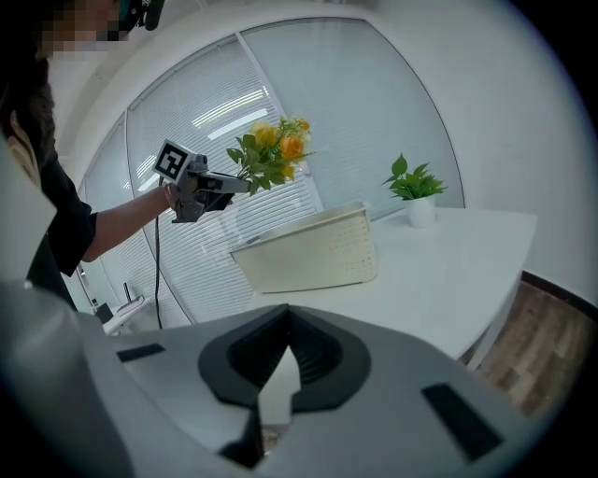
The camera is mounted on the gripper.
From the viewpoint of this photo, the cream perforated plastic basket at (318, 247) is 0.26 m away.
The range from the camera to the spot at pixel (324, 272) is 0.27 m.
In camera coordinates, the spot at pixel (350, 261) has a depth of 0.25 m.
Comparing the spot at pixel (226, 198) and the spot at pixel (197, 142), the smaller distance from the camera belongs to the spot at pixel (226, 198).
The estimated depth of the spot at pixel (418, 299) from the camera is 0.16 m.
